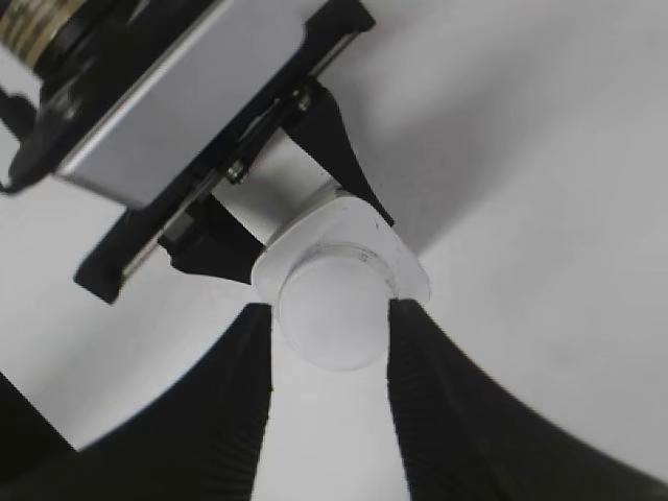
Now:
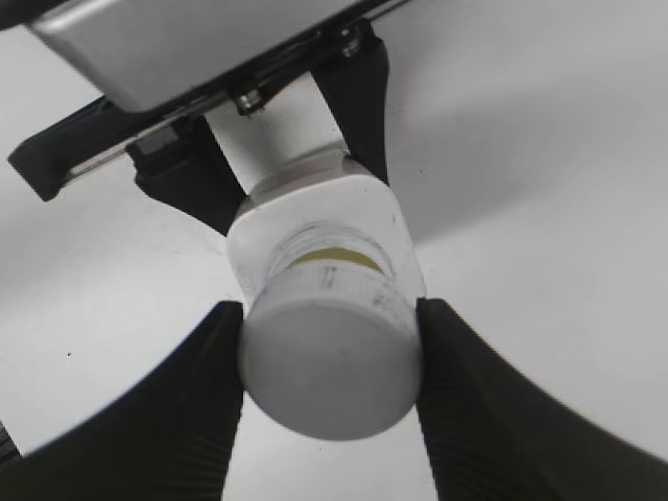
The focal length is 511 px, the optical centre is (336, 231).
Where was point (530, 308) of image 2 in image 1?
[549, 266]
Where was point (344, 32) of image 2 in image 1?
[295, 93]
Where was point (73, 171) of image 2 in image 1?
[125, 273]
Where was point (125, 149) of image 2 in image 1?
[158, 242]
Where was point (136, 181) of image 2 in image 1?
[172, 264]
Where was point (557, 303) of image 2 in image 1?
[572, 253]
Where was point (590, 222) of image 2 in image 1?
[572, 173]
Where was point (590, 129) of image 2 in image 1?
[540, 95]
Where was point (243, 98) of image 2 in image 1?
[230, 170]
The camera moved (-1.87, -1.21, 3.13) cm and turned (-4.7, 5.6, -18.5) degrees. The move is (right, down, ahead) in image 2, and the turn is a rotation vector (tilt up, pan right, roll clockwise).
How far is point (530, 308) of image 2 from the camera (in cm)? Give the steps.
Match in image 1: (549, 266)
Lens distortion: small
With the camera's turn undone = (549, 266) rotated by (4.7, -5.6, 18.5) degrees = (478, 280)
Disparity in x = 478 - 530 = -52 px
Pixels from centre = 478 - 336 = 142 px
Depth = (focal length · move right - pixels from centre · move ahead) / disparity = (511 · (-1.87) - 142 · 3.13) / (-52) = (-955.57 - 444.46) / (-52) = -1400.03 / (-52) = 26.9 cm
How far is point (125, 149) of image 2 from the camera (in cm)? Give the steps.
Match in image 1: (158, 242)
Lens distortion: small
With the camera's turn undone = (158, 242) rotated by (4.7, -5.6, 18.5) degrees = (112, 132)
Disparity in y = 132 - 149 = -17 px
Pixels from centre = 132 - 231 = -99 px
Depth = (focal length · move down - pixels from centre · move ahead) / disparity = (511 · (-1.21) - (-99) · 3.13) / (-17) = (-618.31 - (-309.87)) / (-17) = -308.44 / (-17) = 18.1 cm
